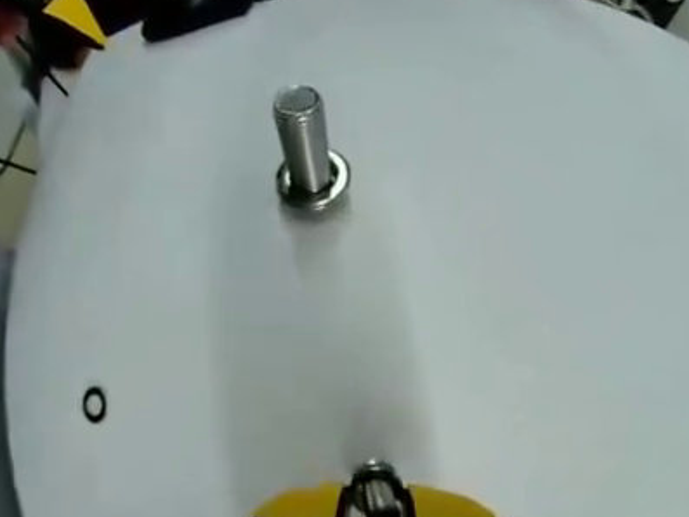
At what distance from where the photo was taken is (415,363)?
0.15 metres

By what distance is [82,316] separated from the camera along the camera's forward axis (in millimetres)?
172

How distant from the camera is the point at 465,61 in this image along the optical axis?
0.802 feet

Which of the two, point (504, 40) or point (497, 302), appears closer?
point (497, 302)

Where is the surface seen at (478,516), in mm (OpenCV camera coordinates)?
(35, 65, 73)

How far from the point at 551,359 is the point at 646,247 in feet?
0.37

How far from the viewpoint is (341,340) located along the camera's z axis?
0.16 meters

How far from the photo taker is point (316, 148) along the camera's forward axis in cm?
14.8

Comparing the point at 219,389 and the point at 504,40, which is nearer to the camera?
the point at 219,389

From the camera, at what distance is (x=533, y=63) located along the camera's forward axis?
249mm

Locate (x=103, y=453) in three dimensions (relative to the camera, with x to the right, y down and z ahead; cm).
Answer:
(-12.8, 9.3, 14.0)

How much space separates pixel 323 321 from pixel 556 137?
19.5 cm

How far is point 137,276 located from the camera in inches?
7.07

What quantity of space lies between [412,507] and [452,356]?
0.08m

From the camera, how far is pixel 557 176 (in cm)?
19.8

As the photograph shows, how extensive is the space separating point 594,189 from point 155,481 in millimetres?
298

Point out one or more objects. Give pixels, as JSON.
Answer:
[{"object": "small upright bolt", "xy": [377, 497]}]

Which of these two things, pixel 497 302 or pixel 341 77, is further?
pixel 341 77
